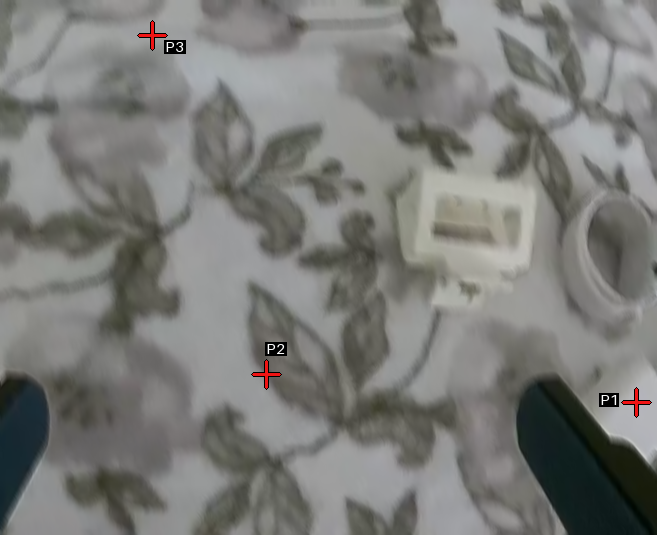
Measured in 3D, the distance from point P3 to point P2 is 6 in.
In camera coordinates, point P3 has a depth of 9 in.
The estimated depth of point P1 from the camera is 8 in.
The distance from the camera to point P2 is 8 in.
